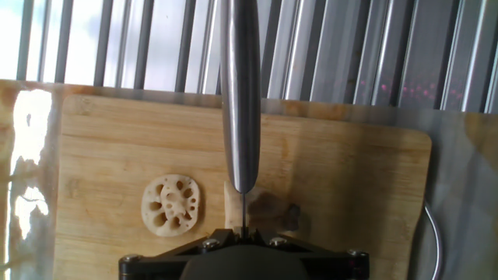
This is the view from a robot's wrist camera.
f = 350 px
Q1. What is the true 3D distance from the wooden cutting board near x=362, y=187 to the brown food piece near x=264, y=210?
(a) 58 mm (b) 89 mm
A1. b

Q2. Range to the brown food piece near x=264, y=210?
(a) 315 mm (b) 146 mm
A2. a

